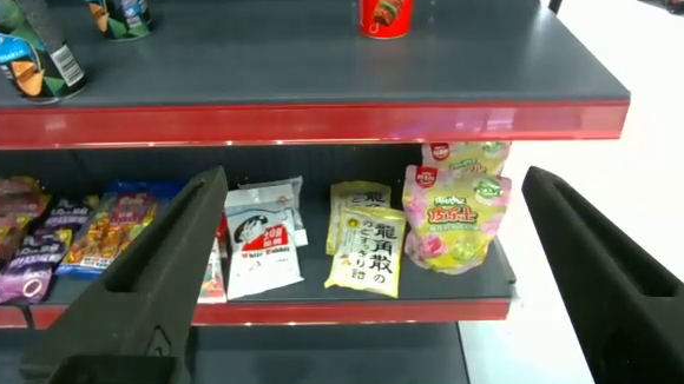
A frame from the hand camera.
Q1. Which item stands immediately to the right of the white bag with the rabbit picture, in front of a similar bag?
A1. The yellow bag with black characters

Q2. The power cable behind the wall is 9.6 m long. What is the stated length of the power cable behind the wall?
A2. The power cable behind the wall is stated to be 9.6 m long.

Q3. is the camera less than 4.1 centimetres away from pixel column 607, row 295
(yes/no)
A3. no

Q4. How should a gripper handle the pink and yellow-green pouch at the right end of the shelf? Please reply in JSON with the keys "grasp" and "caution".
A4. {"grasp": "Pinch the pouch gently across its front and back faces near the upper edge.", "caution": "Avoid squeezing hard or pushing it off the open end of the shelf."}

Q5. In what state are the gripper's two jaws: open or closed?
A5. Open

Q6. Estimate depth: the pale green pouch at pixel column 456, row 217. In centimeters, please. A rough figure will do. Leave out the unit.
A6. 67

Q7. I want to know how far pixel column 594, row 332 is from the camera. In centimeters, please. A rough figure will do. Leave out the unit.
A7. 9

